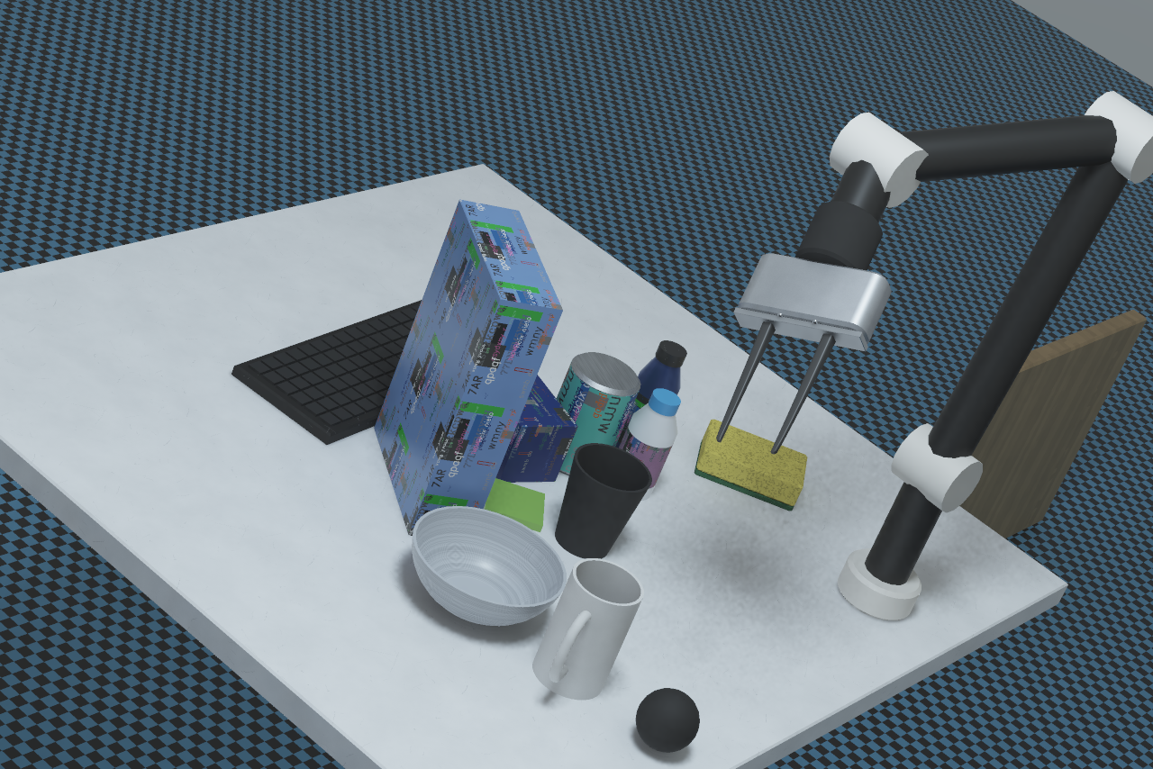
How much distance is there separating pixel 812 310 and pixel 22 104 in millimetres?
2867

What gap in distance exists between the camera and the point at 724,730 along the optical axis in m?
2.55

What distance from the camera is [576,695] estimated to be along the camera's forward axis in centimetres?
250.9

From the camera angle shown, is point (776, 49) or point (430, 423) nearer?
point (430, 423)

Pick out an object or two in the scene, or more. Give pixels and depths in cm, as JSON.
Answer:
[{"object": "sponge", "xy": [751, 465], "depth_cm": 291.1}, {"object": "tile", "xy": [517, 503], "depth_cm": 273.9}]

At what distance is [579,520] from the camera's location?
2689 mm

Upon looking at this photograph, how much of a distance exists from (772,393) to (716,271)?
2305 mm

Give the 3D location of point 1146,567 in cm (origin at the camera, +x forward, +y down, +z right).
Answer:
(501.6, 32.7, 101.7)

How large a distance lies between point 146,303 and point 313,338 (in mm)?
171

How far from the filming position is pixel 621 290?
3.22m

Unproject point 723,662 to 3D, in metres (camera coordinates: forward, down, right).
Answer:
(2.645, 0.262, 0.139)

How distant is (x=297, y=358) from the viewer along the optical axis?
110.56 inches

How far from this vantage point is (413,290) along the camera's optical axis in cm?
304.7

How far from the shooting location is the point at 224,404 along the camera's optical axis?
272.2 centimetres

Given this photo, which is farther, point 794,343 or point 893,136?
point 794,343

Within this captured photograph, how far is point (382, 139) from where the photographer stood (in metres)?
5.41

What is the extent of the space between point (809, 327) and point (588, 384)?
38.5cm

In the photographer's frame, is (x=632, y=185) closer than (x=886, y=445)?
No
